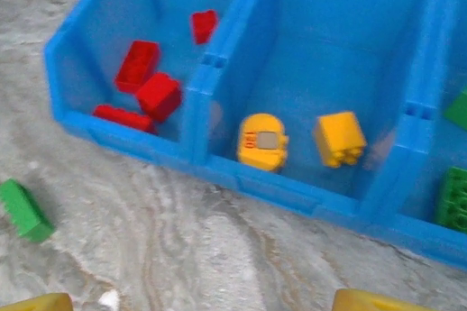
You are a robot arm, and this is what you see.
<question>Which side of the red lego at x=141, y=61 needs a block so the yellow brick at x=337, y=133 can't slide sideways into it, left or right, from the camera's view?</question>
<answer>right</answer>
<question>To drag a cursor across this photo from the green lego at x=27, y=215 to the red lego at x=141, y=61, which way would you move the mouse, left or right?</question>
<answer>right</answer>
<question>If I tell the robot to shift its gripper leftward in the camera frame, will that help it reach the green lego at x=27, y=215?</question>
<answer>yes</answer>
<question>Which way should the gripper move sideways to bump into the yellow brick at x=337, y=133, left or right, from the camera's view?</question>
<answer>right</answer>
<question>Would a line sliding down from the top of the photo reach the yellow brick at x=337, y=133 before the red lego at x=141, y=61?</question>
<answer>no</answer>
